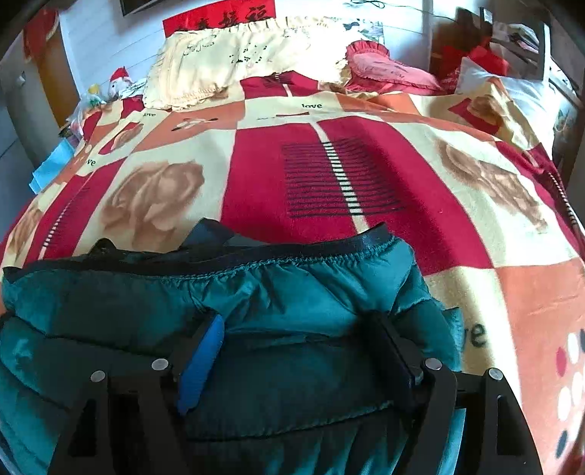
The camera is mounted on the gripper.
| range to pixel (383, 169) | 10 in. |
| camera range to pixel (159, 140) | 17 in. |
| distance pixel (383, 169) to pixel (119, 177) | 17 in. |
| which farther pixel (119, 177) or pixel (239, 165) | Pixel (119, 177). |
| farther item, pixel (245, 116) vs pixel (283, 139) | Pixel (245, 116). |
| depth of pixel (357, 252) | 4 in. |
